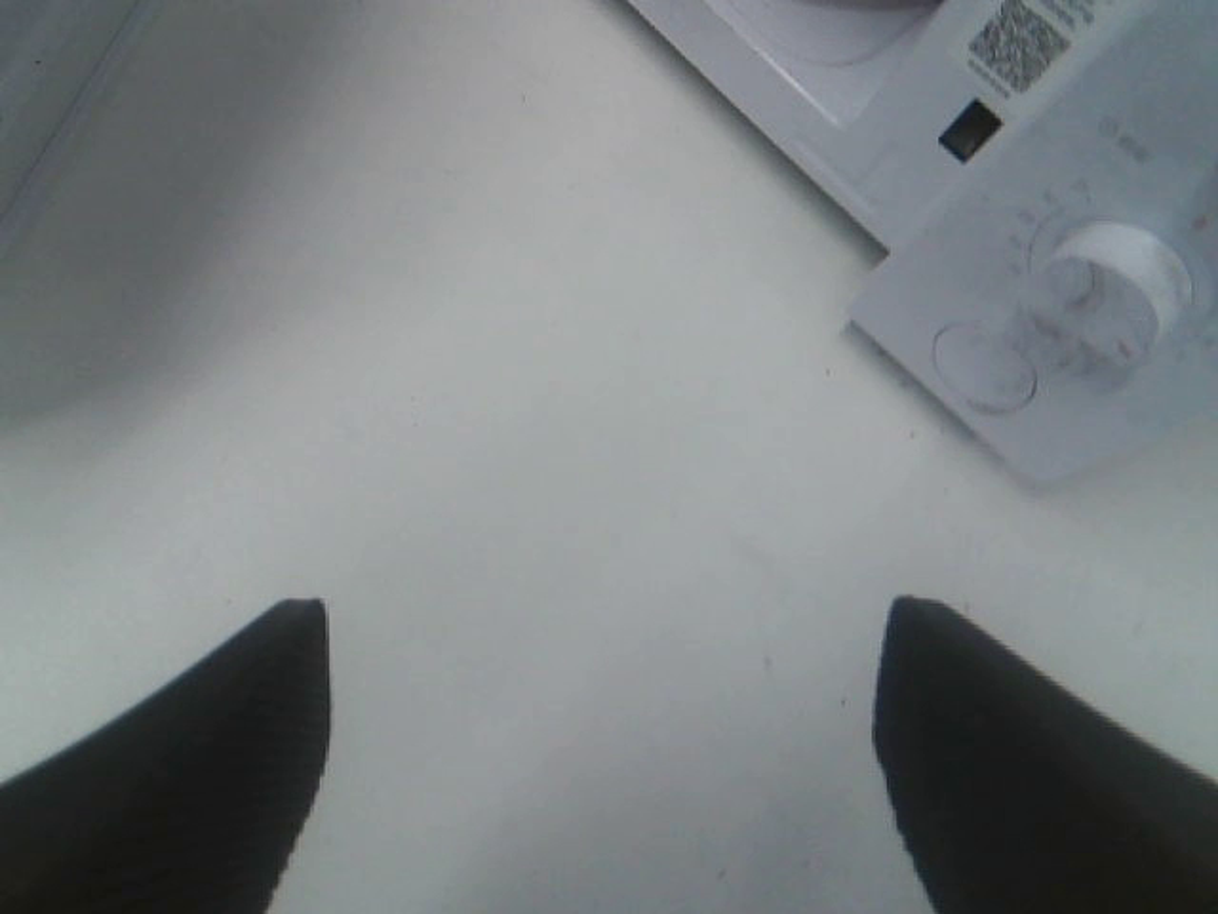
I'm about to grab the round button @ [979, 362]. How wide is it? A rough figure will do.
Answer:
0.04 meters
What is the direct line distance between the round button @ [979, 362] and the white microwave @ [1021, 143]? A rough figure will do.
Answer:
0.09 meters
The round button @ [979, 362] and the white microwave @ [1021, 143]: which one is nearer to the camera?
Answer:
The white microwave
